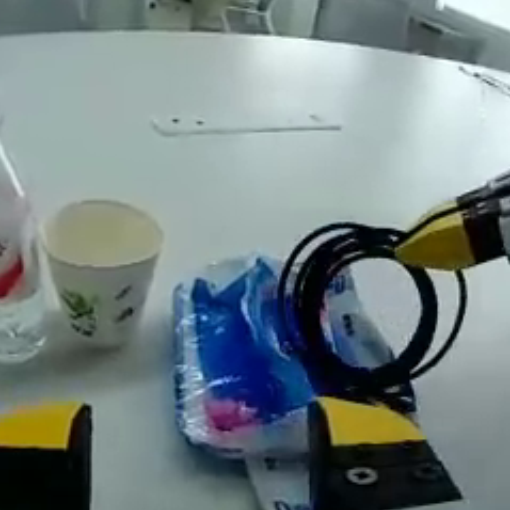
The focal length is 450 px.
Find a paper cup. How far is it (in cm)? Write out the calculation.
Pixel: (105, 244)
Endpoints: (102, 201), (102, 346)
Apparent size = 346 − 201 = 145 px
Real size ≈ 9.4 cm
Depth = focal length × real size ÷ apparent size = 450 × 9.4 ÷ 145 = 29.2 cm
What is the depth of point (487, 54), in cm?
220.7
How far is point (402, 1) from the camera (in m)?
1.971
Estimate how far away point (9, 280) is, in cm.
22.4
